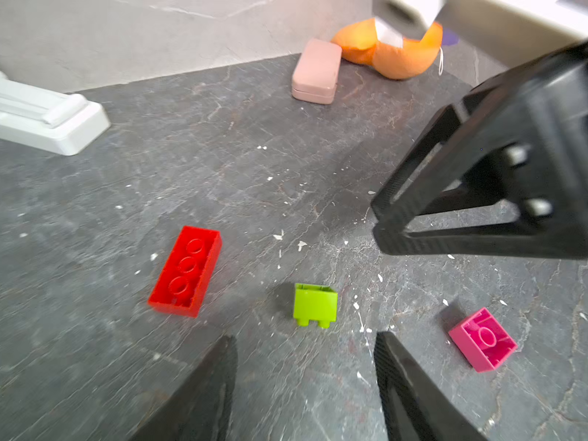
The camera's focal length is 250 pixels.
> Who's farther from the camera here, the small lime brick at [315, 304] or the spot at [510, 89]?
small lime brick at [315, 304]
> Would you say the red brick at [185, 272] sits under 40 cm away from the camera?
Yes
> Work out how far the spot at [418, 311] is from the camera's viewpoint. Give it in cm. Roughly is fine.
22
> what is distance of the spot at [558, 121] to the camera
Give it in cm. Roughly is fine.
8
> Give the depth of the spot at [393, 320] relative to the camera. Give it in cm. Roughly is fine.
21
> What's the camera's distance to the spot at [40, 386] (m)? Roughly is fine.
0.17
